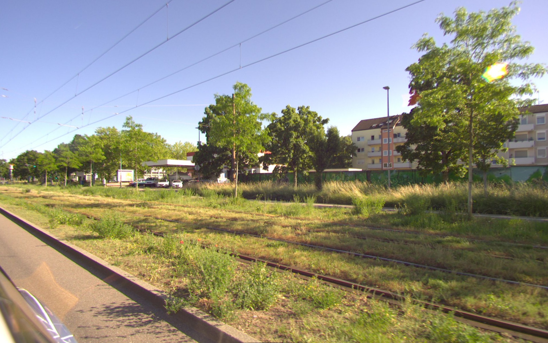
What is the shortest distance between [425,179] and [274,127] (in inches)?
605

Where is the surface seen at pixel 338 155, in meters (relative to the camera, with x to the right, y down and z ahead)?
(5.10, -1.08, 21.26)

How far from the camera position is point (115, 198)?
73.6 ft

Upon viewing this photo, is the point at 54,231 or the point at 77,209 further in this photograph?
the point at 77,209

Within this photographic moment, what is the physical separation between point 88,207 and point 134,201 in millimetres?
4274

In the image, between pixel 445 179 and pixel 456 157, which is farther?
pixel 445 179

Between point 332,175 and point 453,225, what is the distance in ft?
77.9

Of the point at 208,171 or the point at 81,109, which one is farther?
the point at 208,171

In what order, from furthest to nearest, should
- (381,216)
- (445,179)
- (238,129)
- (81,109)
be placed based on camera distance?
(81,109), (445,179), (238,129), (381,216)

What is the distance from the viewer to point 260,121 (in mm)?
15060

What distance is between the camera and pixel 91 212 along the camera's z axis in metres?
12.9

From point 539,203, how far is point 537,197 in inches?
11.2

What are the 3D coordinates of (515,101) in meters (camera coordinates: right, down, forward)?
(6.93, -1.89, 8.02)

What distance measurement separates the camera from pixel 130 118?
22486 millimetres

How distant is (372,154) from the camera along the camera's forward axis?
225 feet

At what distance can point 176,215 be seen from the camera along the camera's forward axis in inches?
450

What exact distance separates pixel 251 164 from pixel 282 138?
31.0 feet

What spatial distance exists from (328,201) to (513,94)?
502 inches

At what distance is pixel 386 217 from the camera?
9.90 m

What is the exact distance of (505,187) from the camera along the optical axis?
22049mm

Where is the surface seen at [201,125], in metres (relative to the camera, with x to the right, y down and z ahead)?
(-8.89, -5.69, 37.03)

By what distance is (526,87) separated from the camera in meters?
6.79

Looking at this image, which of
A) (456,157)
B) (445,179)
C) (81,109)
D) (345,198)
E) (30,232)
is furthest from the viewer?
(81,109)
